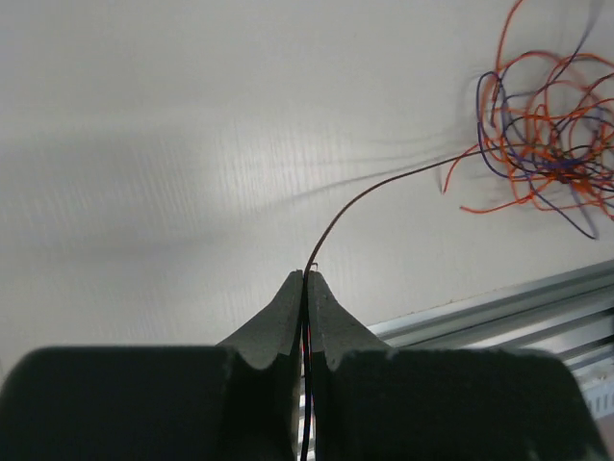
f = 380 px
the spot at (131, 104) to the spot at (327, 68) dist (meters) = 0.132
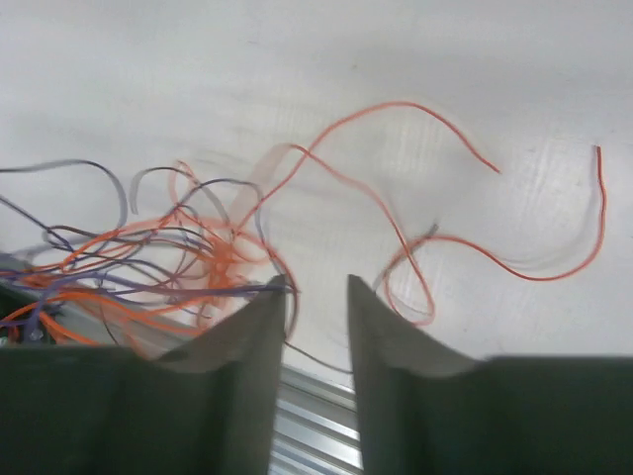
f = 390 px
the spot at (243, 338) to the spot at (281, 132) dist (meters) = 0.258
